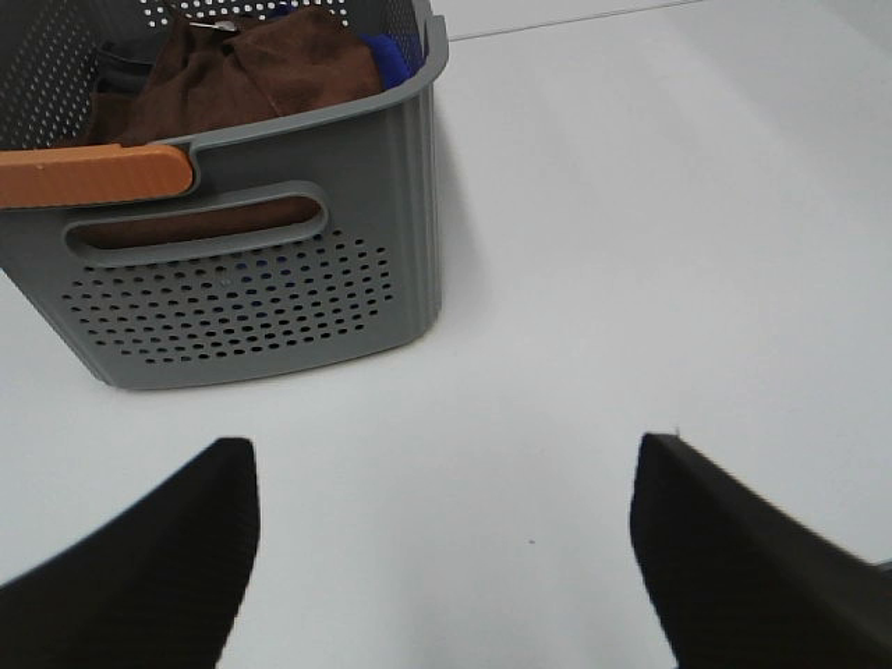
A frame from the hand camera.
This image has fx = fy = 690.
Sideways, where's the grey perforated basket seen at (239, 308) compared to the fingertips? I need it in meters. My estimate is 0.108 m left.
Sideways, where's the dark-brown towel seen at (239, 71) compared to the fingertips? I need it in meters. My estimate is 0.130 m left.
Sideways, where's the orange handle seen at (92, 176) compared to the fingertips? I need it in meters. My estimate is 0.142 m left.
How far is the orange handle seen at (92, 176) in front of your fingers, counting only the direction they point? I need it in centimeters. Estimated 18.6 cm.
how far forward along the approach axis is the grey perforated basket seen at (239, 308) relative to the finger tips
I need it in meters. I'd say 0.252 m.
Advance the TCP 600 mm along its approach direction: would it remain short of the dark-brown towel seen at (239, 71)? No.
